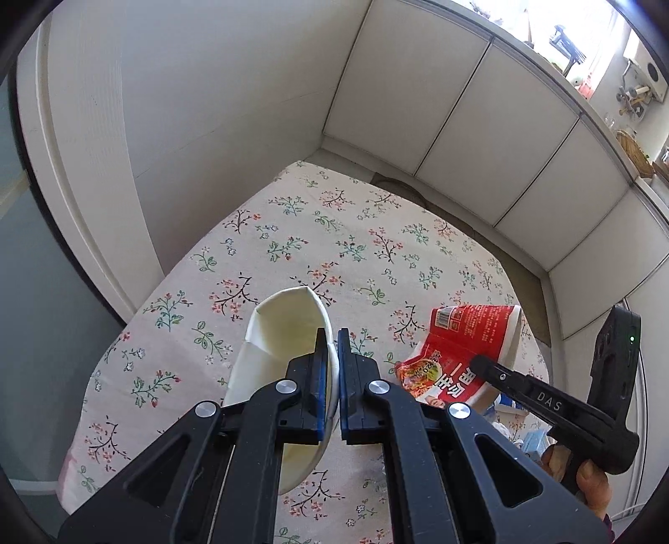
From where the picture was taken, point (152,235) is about 35.0 cm away.
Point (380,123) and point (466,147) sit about 31.8 cm from each other.
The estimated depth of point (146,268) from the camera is 22.5 cm.
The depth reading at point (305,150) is 85.4 cm.
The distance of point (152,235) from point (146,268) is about 17.0 cm.
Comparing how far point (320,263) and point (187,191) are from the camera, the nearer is point (320,263).
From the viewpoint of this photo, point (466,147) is 74.6 cm away.
